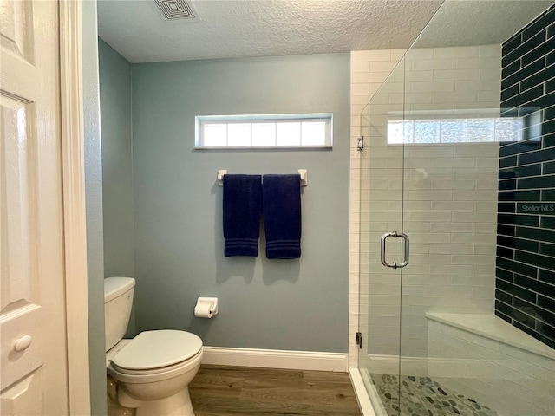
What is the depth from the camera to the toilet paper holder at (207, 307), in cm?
166.7
